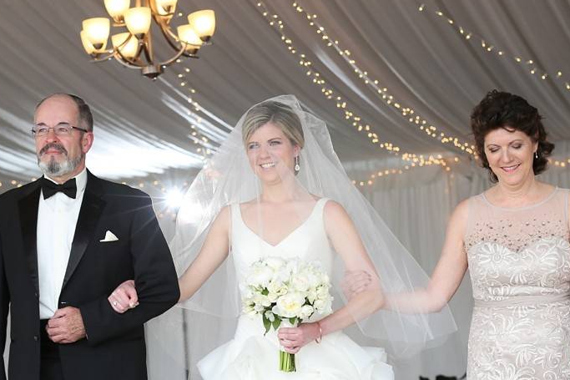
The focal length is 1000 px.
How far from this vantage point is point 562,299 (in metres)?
3.80

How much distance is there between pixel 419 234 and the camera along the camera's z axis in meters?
10.7

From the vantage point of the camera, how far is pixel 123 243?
11.3 ft

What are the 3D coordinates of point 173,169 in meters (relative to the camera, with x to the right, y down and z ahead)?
(-1.23, -0.23, 11.08)

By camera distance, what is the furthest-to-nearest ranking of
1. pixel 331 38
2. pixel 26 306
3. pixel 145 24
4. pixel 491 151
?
pixel 331 38, pixel 145 24, pixel 491 151, pixel 26 306

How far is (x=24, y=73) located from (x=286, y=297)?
451 cm

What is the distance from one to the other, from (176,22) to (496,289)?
3802 millimetres

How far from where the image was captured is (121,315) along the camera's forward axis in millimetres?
3242

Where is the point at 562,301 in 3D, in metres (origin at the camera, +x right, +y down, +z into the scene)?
(1.06, 0.43, 3.80)

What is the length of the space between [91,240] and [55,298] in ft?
0.75

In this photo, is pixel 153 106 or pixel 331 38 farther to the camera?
pixel 153 106

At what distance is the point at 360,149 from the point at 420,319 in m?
6.21

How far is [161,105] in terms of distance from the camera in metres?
8.24

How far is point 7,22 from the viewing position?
21.1 feet

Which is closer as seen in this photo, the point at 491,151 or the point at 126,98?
the point at 491,151

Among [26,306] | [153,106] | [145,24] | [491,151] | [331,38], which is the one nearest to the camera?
[26,306]

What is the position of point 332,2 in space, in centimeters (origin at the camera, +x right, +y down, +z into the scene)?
(30, -119, 637)

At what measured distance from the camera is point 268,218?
3.80 meters

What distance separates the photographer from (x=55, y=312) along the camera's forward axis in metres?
3.25

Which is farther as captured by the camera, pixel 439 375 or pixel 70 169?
pixel 439 375

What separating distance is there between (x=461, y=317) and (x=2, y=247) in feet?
24.7

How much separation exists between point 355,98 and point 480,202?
13.3 feet

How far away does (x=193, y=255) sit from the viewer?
3.93 meters
